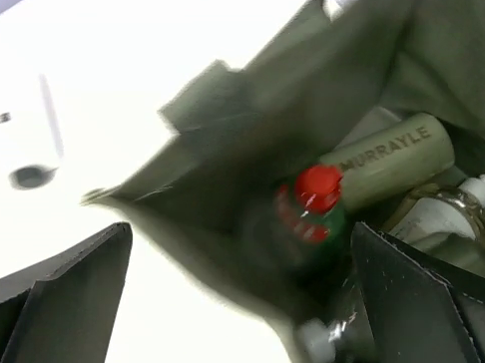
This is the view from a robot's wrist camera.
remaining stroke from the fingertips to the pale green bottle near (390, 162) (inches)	7.7
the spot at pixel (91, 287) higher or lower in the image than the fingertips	lower
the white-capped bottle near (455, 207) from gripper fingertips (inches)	12.6
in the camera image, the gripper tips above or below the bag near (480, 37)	below
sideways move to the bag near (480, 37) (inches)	6.3 right
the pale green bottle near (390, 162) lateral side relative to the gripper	right
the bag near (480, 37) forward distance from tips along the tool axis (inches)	6.3
